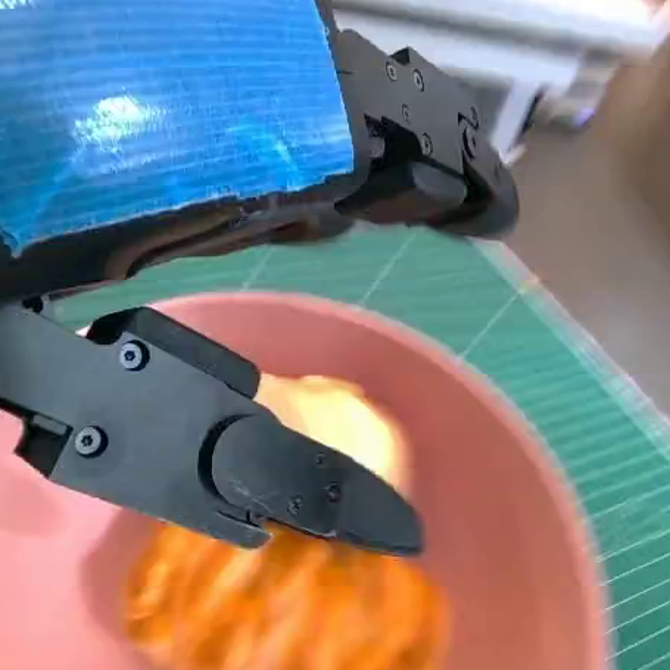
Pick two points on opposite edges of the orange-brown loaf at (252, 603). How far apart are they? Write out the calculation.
Physical size ≈ 10.4 cm
Edge pixels: (124, 603), (445, 603)
Size in the image = 445 - 124 = 321 px
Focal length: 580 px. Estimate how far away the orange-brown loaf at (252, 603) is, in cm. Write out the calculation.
Distance = focal length · physical size / size in the image = 580 · 10.4 / 321 = 18.8 cm
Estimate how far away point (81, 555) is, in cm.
19.6
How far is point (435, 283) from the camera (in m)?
0.41
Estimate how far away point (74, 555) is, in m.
0.19
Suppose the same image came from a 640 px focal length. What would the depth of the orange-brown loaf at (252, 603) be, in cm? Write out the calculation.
Distance = focal length · physical size / size in the image = 640 · 10.4 / 321 = 20.7 cm
